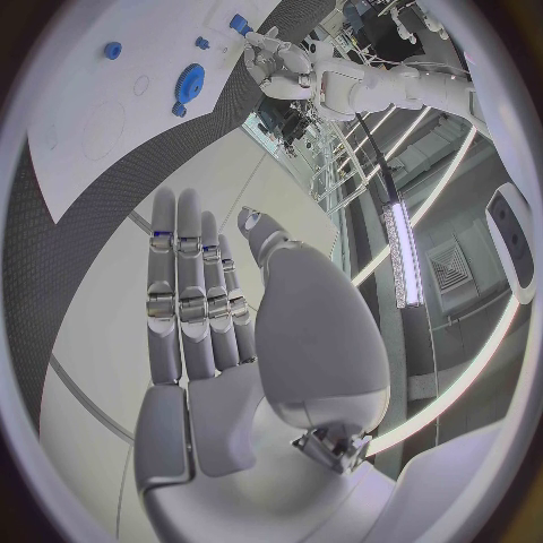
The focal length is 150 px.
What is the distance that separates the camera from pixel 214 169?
34.34 inches

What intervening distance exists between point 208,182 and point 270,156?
464mm

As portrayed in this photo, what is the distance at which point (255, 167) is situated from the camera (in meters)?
0.965

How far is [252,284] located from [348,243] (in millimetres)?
1786

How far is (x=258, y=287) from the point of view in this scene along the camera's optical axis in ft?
3.470

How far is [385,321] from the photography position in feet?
5.246

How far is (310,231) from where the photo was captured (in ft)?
3.876

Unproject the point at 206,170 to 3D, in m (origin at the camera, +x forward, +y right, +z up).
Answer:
(0.855, -0.385, 0.519)

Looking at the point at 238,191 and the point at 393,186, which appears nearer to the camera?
the point at 393,186

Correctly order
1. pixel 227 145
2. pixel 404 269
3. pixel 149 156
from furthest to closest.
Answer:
pixel 227 145 → pixel 404 269 → pixel 149 156

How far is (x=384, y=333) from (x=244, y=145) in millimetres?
2239

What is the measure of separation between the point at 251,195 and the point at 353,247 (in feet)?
6.191

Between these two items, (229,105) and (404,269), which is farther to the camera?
(404,269)

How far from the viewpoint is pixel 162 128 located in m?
0.180

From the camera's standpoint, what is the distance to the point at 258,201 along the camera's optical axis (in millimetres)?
1006

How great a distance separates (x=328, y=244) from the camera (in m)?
1.267

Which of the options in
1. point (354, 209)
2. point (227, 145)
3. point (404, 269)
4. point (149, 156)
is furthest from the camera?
point (354, 209)

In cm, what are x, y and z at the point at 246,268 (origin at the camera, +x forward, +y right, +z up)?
(102.1, -13.7, 1.3)

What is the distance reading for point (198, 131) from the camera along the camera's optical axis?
312 millimetres

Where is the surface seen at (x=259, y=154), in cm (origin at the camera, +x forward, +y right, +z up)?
(96.4, -4.9, 66.4)

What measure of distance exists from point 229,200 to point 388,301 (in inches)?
81.34

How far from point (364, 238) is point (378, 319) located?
1031mm

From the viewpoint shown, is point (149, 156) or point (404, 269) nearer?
point (149, 156)
